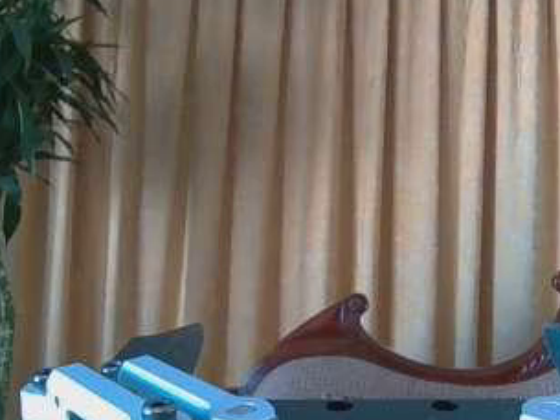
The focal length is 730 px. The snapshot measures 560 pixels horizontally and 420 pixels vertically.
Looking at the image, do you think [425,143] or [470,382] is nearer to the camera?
[470,382]

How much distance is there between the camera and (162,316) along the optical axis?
8.286ft

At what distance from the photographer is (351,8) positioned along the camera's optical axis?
97.62 inches

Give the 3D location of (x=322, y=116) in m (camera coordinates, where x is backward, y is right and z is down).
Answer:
(-2.475, 0.148, -0.323)

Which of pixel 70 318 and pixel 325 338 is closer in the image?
pixel 325 338

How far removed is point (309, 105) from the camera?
2485mm

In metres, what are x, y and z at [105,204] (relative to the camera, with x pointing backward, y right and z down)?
(-2.552, -0.597, -0.022)

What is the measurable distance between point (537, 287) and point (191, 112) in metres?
1.31

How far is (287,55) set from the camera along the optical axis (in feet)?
8.20

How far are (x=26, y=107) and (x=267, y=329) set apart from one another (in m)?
1.12

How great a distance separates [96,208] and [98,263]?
0.19 meters

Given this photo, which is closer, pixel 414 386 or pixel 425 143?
pixel 414 386

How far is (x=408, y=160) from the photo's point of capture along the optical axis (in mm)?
2436

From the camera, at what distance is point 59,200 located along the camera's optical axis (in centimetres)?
256.1

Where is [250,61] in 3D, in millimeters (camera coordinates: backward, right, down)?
(-2513, -100, -519)

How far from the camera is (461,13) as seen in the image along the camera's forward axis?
2.42 meters

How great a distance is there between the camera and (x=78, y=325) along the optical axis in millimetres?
2551

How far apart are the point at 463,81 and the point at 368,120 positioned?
0.35m

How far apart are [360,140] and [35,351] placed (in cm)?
132.2

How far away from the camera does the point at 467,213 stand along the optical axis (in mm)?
2397

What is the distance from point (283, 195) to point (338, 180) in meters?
0.20
